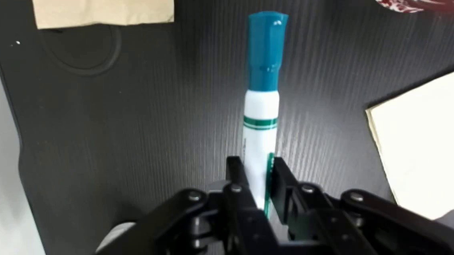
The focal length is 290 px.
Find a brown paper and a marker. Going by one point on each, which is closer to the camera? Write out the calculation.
Brown paper: pixel (59, 13), depth ≈ 22.9 cm
Marker: pixel (267, 22), depth ≈ 12.8 cm
Compare the depths: 12.8 < 22.9
Answer: marker
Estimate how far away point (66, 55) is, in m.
0.254
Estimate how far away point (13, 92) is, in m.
0.270
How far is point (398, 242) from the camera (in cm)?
10.4
